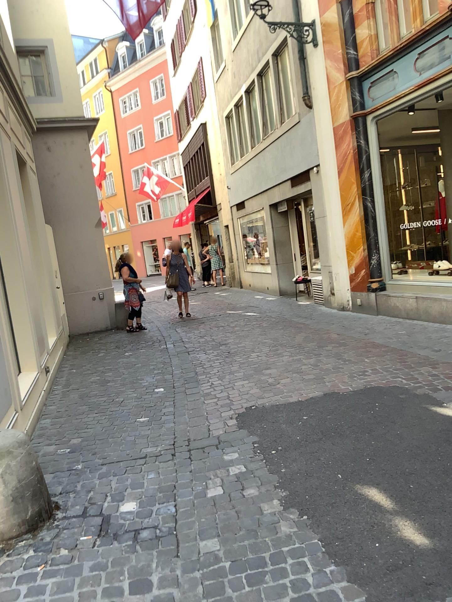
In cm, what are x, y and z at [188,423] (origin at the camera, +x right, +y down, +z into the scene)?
(-30, 97, 393)

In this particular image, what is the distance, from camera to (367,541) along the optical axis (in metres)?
2.15

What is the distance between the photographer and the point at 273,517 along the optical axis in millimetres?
2441

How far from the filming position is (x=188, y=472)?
120 inches

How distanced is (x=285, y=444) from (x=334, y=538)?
106 cm

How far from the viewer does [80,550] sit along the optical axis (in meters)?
2.36

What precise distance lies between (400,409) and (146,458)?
5.87 feet

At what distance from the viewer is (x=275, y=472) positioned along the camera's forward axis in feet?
9.48

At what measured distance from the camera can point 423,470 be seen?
2.67 meters

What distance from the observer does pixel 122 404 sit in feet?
15.1

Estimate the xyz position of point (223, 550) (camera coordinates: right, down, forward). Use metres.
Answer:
(-0.01, 1.12, 2.25)

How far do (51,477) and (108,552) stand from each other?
1.00 meters

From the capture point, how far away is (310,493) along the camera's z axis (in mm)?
2592

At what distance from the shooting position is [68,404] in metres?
4.72

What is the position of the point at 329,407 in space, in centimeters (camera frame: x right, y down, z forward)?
(77, 81, 380)
